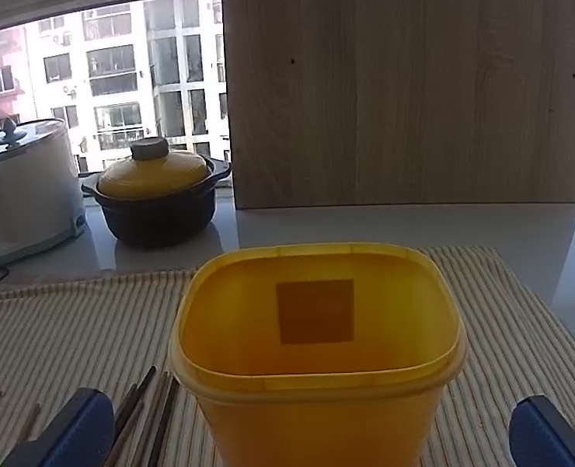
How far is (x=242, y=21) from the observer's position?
0.57m

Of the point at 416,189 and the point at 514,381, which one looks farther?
the point at 416,189

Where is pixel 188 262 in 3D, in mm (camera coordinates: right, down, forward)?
(-117, 34, 558)

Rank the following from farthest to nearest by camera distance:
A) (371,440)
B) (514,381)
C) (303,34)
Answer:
1. (303,34)
2. (514,381)
3. (371,440)

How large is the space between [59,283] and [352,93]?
0.44 metres

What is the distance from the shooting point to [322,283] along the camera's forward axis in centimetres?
29.8

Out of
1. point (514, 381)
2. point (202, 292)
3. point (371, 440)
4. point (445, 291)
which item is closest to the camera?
point (371, 440)

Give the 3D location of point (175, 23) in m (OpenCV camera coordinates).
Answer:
(-0.172, -0.318, 0.664)

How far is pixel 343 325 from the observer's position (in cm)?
31.1

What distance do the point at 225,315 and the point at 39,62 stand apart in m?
0.63

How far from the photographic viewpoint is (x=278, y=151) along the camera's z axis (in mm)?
643

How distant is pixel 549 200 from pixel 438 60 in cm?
28.6

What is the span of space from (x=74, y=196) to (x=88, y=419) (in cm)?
59.7

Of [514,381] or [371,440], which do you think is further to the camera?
[514,381]

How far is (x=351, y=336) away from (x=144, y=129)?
1.848 feet

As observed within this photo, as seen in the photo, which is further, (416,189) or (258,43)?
(416,189)

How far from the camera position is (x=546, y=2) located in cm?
54.1

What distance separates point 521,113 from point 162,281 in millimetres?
532

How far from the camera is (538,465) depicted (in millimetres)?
83

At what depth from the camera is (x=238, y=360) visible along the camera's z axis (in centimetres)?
30.5

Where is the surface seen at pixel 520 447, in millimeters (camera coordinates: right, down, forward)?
(53, 49, 92)

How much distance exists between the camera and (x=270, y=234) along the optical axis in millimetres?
611

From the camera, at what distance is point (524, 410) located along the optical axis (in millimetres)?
92
